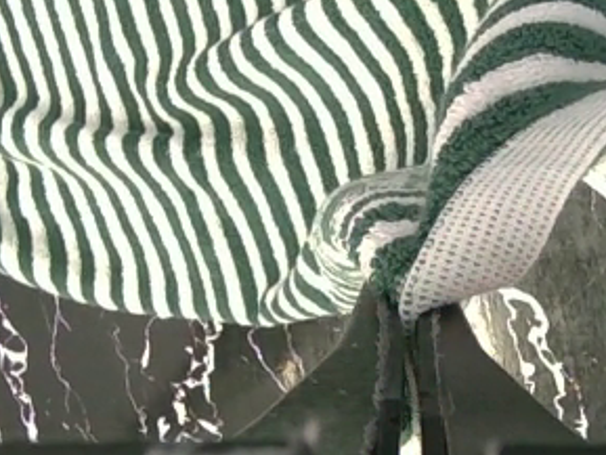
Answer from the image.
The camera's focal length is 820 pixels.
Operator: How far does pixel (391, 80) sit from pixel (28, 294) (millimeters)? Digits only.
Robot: 283
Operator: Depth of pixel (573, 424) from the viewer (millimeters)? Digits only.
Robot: 81
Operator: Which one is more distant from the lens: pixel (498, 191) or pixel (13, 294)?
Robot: pixel (13, 294)
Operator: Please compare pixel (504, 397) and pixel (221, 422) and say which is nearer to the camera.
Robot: pixel (504, 397)
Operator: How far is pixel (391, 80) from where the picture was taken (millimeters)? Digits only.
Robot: 366
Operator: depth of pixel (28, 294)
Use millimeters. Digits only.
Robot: 530
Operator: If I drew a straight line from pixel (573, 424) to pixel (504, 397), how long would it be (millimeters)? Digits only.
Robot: 11
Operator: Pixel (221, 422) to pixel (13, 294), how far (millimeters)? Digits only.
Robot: 157
